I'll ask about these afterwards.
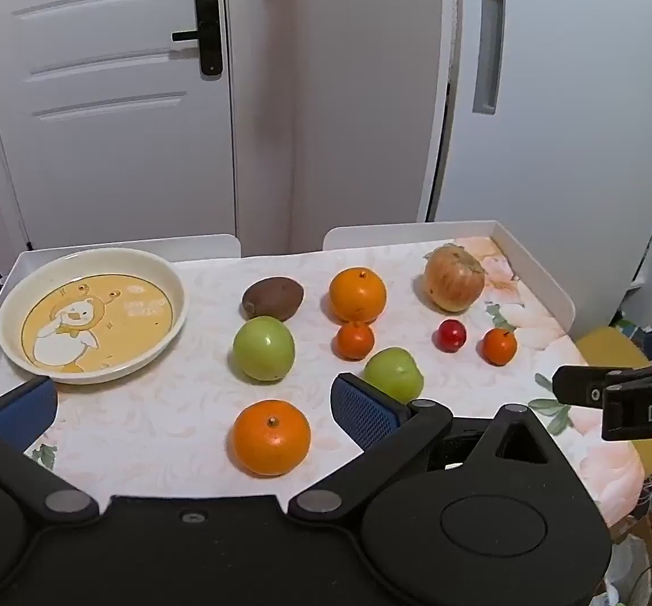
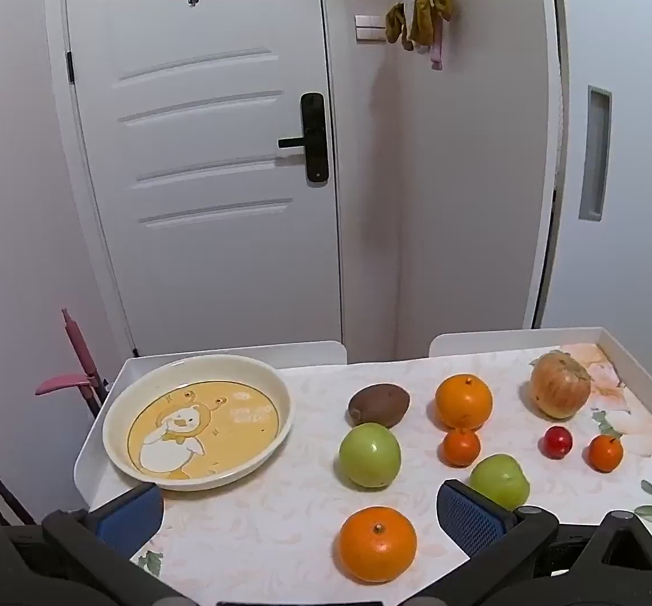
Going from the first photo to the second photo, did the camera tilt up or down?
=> up
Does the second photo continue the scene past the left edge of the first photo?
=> yes
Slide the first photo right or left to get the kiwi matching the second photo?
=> right
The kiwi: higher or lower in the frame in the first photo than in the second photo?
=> higher
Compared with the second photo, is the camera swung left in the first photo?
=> no
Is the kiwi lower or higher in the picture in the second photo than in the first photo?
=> lower
